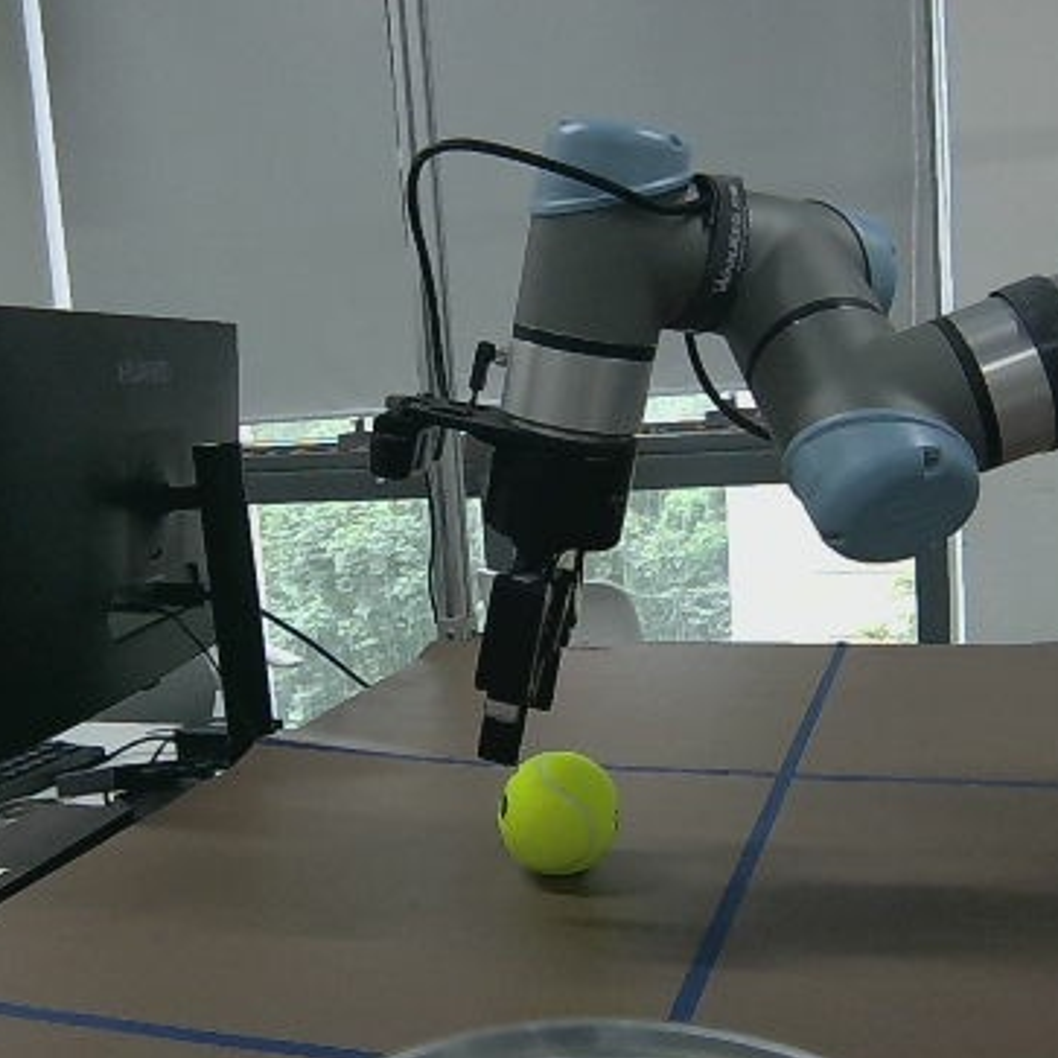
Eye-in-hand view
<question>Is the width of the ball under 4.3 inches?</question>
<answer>yes</answer>
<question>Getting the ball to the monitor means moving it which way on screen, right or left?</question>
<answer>left</answer>
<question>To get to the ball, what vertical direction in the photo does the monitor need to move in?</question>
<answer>down</answer>
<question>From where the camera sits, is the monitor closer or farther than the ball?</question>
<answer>farther</answer>
